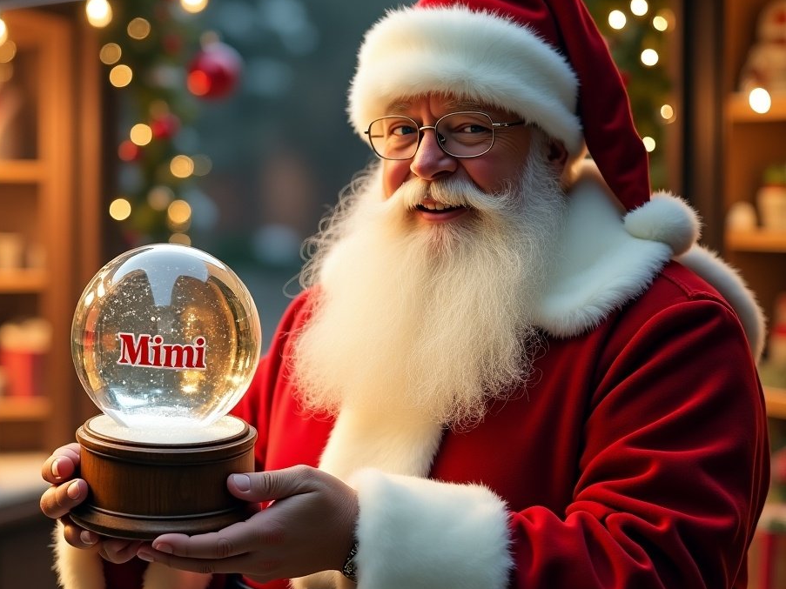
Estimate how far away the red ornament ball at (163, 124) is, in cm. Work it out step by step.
Edges: (150, 125), (179, 125)
Physical size: about 11.4 cm
Size in the image = 179 - 150 = 29 px
Focal length: about 1030 px
Distance = focal length * physical size / size in the image = 1030 * 11.4 / 29 = 404.9 cm
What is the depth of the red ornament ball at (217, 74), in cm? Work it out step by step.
Edges: (214, 40), (214, 100)
Physical size: about 22.9 cm
Size in the image = 100 - 40 = 60 px
Distance = focal length * physical size / size in the image = 1030 * 22.9 / 60 = 393.1 cm
